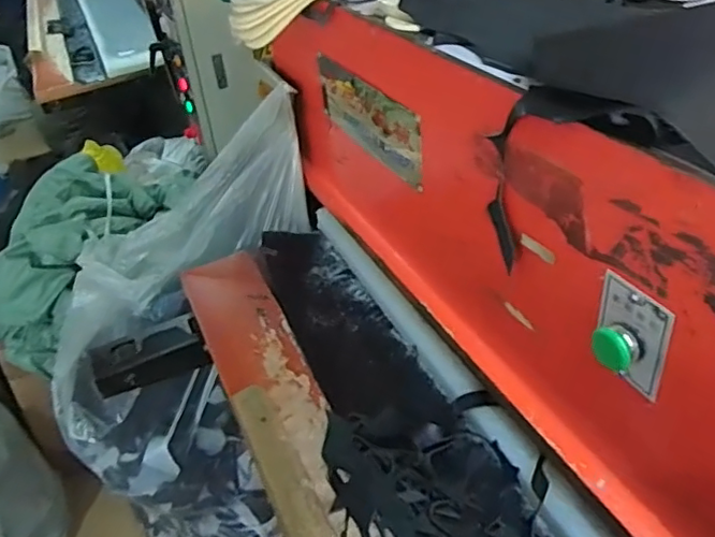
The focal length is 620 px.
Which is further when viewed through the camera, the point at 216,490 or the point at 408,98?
the point at 216,490

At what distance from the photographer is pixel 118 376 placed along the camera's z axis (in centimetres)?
87.3

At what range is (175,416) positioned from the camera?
3.472 ft

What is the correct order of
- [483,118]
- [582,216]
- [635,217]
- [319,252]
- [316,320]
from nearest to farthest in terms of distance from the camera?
[635,217]
[582,216]
[483,118]
[316,320]
[319,252]

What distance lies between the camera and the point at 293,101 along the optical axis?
0.98 metres

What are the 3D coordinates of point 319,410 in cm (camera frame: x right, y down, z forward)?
(-4.7, 16.1, 76.3)

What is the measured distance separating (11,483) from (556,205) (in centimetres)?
147.0

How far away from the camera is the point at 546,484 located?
661 millimetres

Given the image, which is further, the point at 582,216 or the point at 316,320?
the point at 316,320

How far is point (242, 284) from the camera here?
94.3cm

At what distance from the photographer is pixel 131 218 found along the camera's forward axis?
1.42 metres

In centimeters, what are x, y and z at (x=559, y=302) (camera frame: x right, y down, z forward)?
(19.6, 2.8, 63.0)

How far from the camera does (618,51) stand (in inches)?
18.99

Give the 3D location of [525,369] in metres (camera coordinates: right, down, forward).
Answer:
(0.171, 0.099, 0.676)

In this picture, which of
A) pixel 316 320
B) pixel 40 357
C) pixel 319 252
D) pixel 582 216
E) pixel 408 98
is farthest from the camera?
pixel 40 357

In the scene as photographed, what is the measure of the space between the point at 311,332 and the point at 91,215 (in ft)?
2.57

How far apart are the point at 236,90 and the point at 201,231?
563 millimetres

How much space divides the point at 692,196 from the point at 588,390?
10.64 inches

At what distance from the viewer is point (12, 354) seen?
1368 mm

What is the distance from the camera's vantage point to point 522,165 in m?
0.54

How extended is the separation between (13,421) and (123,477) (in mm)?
693

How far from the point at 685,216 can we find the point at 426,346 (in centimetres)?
45.1

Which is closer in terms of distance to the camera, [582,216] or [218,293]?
[582,216]
